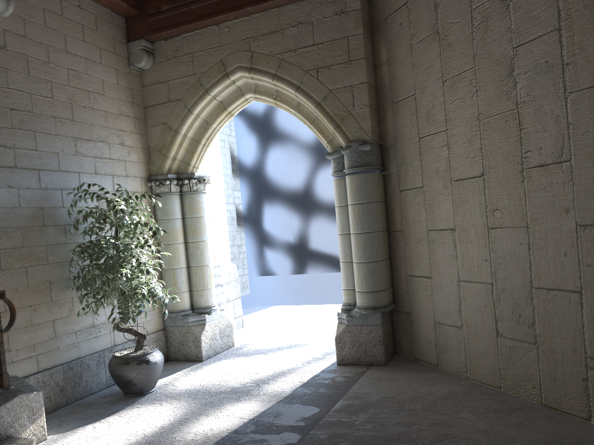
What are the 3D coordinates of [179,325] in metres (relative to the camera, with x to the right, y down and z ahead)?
(-1.08, 0.73, 4.75)

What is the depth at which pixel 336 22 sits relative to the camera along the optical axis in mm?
4007

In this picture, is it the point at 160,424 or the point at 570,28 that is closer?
the point at 570,28

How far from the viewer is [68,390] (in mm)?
3756

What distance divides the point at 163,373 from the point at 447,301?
2.44 metres

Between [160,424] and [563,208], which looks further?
[160,424]

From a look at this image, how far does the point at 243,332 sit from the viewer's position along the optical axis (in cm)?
589

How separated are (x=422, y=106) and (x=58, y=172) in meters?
2.72

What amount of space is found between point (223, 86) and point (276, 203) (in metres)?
2.11

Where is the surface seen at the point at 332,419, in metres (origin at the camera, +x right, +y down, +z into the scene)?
(0.21, 1.02, 3.02)

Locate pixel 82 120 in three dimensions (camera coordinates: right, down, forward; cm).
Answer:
(-170, -100, 408)

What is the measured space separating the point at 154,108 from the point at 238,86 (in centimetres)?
83

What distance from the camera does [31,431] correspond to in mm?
3005

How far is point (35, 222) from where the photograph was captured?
362 centimetres

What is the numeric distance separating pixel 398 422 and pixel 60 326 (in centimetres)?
249

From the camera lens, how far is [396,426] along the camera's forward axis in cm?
284

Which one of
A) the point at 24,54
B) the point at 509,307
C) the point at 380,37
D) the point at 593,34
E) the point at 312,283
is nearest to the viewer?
the point at 593,34

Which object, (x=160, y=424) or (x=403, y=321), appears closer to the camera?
(x=160, y=424)

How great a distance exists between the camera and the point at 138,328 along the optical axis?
178 inches

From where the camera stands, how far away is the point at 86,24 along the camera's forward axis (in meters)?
4.19

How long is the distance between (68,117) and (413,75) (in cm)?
263

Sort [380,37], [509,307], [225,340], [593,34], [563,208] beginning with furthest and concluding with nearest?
[225,340] > [380,37] > [509,307] > [563,208] > [593,34]

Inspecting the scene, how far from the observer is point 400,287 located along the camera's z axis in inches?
164
